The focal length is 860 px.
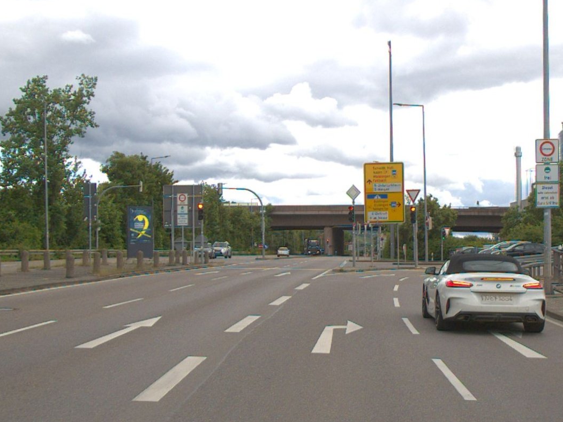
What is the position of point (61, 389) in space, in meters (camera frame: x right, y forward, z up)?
(-2.20, 8.78, -1.71)

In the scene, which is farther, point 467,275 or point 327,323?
point 327,323

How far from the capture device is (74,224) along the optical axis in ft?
238

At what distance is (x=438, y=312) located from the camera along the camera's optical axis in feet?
50.0

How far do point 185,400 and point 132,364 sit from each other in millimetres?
2430

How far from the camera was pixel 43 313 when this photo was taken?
17.2 meters

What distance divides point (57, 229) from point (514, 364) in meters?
61.6

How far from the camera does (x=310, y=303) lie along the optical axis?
20665mm

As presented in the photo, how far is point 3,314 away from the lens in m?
16.9

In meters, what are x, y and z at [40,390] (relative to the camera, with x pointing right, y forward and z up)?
(-2.39, 8.73, -1.70)

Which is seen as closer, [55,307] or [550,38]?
[55,307]

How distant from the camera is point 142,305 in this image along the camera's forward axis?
1958 cm

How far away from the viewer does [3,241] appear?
58.3 m

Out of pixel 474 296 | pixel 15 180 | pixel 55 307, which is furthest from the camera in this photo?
pixel 15 180

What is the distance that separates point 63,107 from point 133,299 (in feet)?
167

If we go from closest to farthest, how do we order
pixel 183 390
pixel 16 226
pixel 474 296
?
1. pixel 183 390
2. pixel 474 296
3. pixel 16 226

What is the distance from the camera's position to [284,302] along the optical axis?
2099cm

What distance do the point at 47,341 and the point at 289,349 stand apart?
3597 mm

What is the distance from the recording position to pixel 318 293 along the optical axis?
24583 mm

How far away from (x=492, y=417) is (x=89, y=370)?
4.83 metres

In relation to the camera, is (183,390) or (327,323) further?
(327,323)

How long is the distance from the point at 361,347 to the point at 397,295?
12.0 metres

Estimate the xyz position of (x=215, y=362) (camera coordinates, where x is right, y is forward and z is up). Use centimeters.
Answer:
(-81, 1065, -178)
